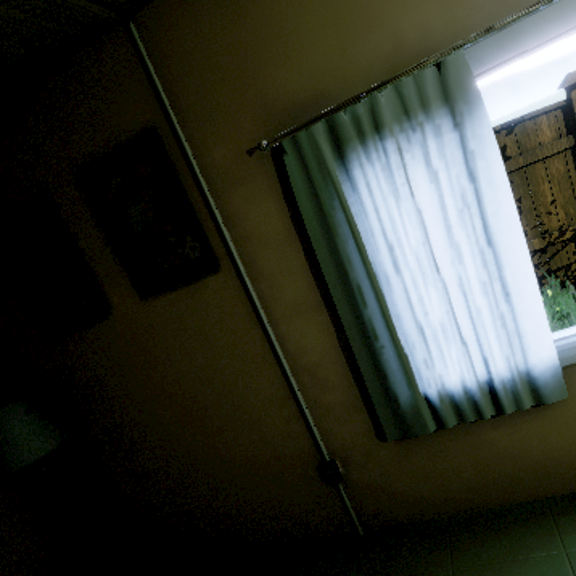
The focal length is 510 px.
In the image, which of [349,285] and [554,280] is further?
[554,280]

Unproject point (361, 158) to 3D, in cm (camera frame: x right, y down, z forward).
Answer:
(30, -52, 229)

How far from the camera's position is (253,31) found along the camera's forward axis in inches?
91.2

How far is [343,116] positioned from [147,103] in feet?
2.94

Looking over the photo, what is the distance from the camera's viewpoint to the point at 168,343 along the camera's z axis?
278cm

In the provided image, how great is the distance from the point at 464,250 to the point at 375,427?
3.26ft

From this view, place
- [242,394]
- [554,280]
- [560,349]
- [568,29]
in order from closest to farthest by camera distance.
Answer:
[568,29] → [560,349] → [242,394] → [554,280]

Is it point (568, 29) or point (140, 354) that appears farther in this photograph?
point (140, 354)

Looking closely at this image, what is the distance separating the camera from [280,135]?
2317mm

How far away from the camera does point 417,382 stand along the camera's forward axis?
2.49 meters

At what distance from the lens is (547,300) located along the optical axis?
6.52 m

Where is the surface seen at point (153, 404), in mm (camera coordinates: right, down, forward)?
(-785, 686, 2901)

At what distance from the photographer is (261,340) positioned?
2.65 metres

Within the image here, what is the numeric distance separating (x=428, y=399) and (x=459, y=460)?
408 millimetres

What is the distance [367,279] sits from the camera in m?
2.39

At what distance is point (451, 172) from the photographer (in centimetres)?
222

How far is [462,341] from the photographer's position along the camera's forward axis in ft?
7.78

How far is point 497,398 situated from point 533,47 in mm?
1425

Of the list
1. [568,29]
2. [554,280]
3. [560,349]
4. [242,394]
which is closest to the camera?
[568,29]

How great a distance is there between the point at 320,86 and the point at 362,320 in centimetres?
101

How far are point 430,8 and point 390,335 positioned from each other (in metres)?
1.28

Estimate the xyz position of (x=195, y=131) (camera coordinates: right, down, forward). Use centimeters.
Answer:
(-42, -68, 247)
